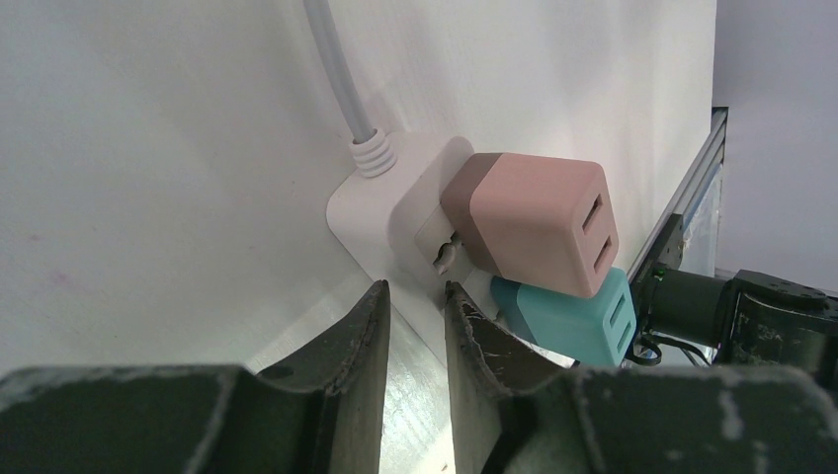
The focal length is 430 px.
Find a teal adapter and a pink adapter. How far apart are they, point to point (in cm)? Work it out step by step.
Teal adapter: at (577, 326), depth ~ 14.7 cm
Pink adapter: at (525, 202), depth ~ 11.9 cm
Difference across the image ~ 4.8 cm
Depth difference = 14.7 - 11.9 = 2.8 cm
Distance = sqrt(difference across the image**2 + depth difference**2) = sqrt(4.8**2 + 2.8**2) = 5.6 cm
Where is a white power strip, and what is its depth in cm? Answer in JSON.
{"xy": [388, 222], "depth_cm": 12.7}
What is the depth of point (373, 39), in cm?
14.6
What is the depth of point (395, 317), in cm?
17.8
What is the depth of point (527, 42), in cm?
21.1
